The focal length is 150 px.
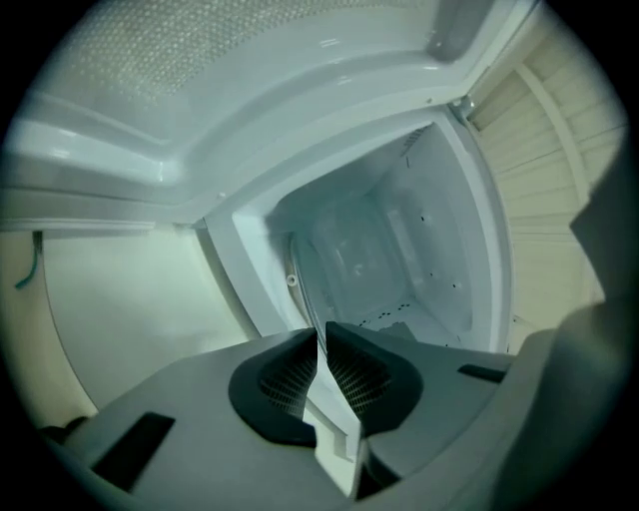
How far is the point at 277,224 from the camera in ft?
0.579

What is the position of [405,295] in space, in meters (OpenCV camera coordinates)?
(0.192, 0.096, 0.319)

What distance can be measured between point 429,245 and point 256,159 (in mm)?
242

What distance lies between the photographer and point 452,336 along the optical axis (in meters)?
0.181

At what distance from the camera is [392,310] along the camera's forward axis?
0.308m

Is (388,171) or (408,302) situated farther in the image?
(408,302)

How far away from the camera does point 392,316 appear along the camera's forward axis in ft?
0.968

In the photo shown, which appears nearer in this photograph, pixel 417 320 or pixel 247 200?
pixel 247 200

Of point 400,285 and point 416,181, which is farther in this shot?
point 400,285

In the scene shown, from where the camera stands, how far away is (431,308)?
24.9cm

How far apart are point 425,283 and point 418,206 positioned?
17.2 centimetres

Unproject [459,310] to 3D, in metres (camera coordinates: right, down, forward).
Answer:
(0.209, 0.086, 0.175)

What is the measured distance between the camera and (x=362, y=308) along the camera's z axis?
334 mm

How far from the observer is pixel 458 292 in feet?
0.560

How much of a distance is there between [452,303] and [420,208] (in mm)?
162

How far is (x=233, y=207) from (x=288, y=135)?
0.207 ft

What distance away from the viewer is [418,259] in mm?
265
